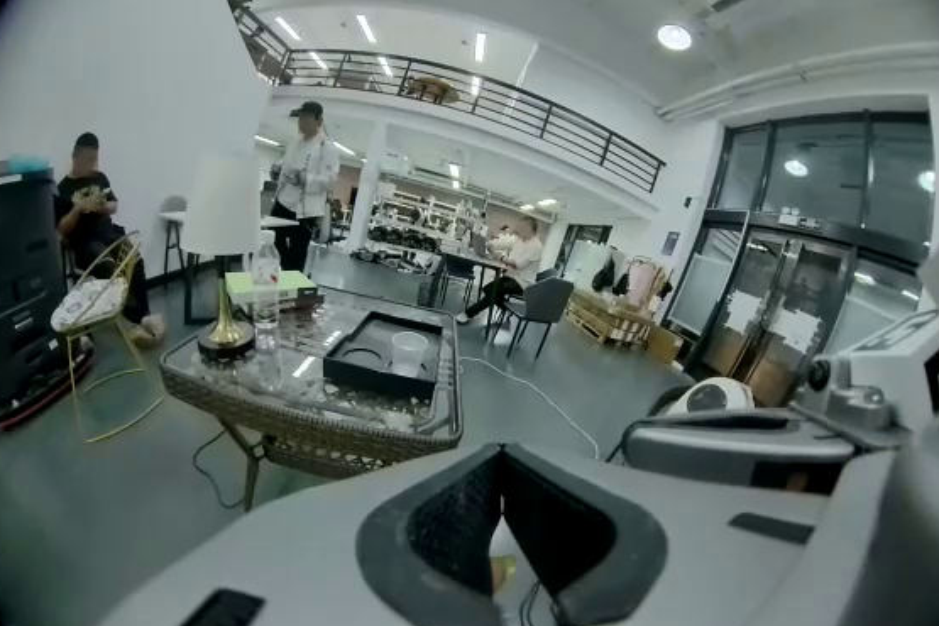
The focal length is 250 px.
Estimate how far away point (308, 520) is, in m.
0.046
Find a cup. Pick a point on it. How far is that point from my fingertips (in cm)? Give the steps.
Where the fingertips would meet: at (509, 439), depth ≈ 11.0 cm
Cup: at (408, 345), depth ≈ 49.2 cm
Ahead = object depth - fingertip depth = 49.2 - 11.0 = 38.2 cm
Right of the fingertips ≈ -17.4 cm
Down from the fingertips ≈ -0.6 cm
Distance = √(ahead² + right² + down²) = √(38.2² + (-17.4)² + (-0.6)²) = 42.0 cm
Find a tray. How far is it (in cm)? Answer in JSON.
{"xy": [359, 361], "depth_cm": 48.2}
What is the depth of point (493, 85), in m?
3.360
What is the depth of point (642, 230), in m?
4.421
